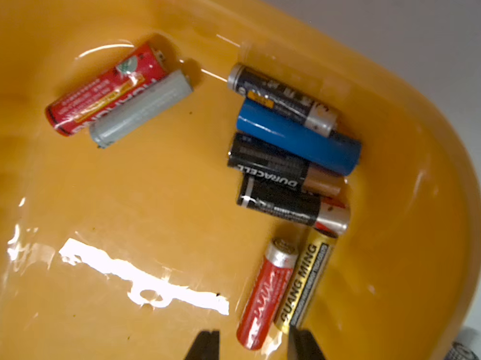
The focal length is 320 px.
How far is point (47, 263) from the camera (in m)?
0.144
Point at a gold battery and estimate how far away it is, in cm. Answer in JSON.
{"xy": [318, 244], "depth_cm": 14.2}
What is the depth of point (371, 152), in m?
0.133
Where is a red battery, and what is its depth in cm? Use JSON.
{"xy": [129, 78], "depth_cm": 12.1}
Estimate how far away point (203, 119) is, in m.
0.134
